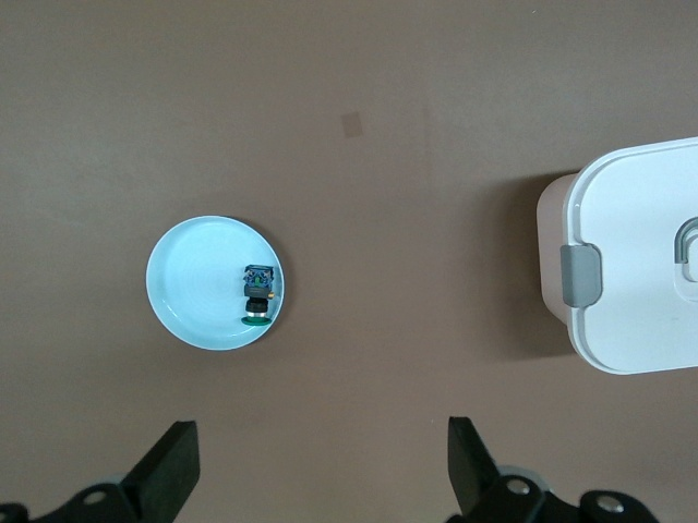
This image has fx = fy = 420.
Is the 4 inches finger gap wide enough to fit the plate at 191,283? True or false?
false
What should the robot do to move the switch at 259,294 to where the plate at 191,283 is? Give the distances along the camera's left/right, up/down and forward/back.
3.9 inches left, then 0.5 inches up, then 1.1 inches forward
